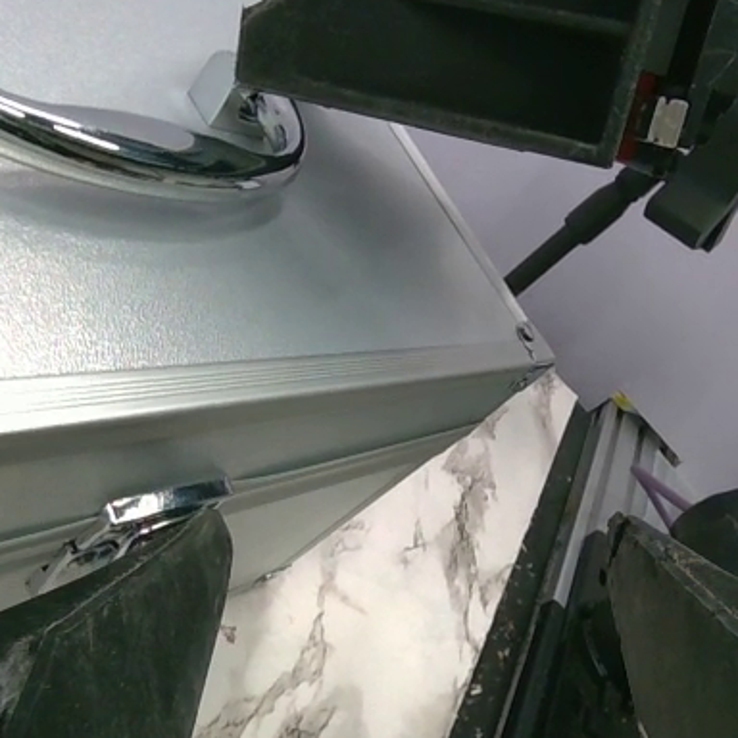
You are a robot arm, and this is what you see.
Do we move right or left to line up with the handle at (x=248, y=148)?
Left
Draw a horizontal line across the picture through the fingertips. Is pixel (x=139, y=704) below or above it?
Below
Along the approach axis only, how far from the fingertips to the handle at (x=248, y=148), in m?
0.070 m
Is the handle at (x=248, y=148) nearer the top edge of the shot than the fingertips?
Yes
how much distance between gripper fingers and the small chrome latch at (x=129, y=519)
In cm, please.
5.2 cm
